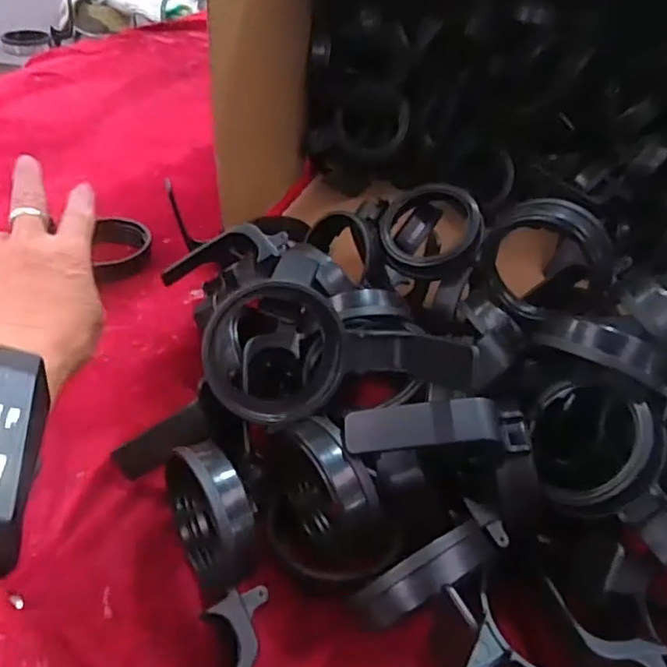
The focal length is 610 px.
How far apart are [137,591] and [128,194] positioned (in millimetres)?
420

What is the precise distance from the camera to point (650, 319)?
0.32 meters

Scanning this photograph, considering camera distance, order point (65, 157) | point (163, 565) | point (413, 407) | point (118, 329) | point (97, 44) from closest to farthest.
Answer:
point (413, 407), point (163, 565), point (118, 329), point (65, 157), point (97, 44)

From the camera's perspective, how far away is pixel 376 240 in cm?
43.8

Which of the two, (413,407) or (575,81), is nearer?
(413,407)

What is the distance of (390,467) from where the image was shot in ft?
0.98

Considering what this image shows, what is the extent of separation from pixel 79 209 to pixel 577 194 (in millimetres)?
401

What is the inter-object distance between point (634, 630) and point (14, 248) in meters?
0.37

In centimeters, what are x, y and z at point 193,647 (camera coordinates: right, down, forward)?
(-6.6, 14.7, 28.5)

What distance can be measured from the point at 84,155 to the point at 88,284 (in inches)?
15.41

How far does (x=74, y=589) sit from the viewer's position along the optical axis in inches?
11.64

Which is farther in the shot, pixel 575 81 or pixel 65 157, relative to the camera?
pixel 65 157

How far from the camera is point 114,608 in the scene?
0.965 feet

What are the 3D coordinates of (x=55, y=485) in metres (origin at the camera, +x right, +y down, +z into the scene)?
(-0.158, 0.086, 0.347)

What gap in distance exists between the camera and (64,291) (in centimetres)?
32.6

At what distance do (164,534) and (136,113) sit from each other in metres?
0.61

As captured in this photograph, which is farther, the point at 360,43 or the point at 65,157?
the point at 65,157

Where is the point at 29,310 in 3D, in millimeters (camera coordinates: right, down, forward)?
(-157, -12, 313)

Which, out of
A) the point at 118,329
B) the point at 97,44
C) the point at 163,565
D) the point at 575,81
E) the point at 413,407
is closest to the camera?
the point at 413,407

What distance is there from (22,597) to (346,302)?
0.23 meters

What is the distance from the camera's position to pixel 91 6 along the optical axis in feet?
3.46

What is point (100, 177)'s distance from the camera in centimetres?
62.9

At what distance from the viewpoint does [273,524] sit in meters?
0.32
